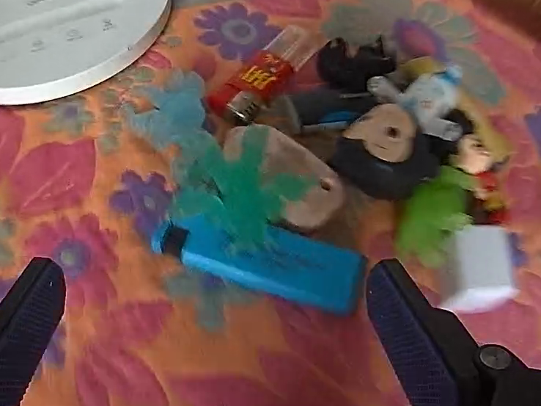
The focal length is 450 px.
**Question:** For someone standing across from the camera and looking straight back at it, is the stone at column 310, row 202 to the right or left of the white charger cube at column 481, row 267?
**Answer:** right

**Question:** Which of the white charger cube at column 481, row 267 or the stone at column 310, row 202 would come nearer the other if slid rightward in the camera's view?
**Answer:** the stone

